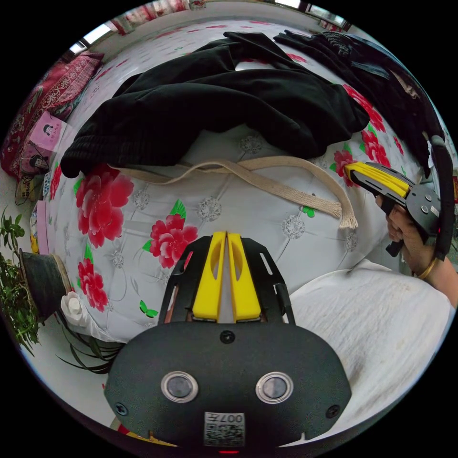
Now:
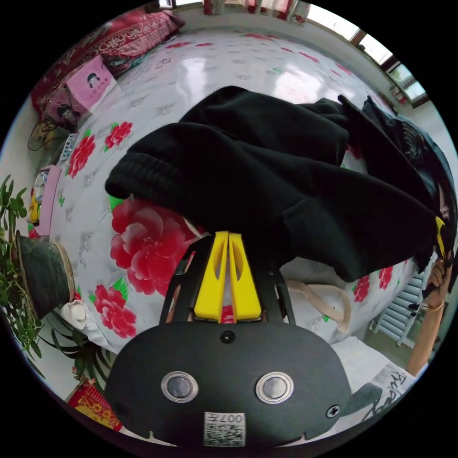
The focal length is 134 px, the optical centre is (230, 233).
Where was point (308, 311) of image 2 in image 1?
[267, 203]
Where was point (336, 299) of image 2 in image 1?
[310, 183]
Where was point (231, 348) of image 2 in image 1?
on the gripper
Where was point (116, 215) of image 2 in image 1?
[78, 196]
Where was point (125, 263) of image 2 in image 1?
[86, 228]
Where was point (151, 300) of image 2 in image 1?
[105, 251]
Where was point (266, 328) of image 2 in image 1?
on the gripper
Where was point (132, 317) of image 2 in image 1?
[100, 279]
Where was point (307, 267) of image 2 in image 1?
[233, 150]
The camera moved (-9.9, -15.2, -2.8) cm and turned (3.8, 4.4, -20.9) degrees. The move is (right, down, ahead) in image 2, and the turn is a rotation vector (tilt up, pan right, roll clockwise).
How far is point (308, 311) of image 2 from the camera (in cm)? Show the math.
Match in image 1: (267, 203)
Lens distortion: too large to triangulate
Depth by eye ≈ 19.5 cm
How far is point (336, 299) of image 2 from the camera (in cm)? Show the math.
Match in image 1: (310, 183)
Lens distortion: too large to triangulate
Depth by eye ≈ 19.8 cm
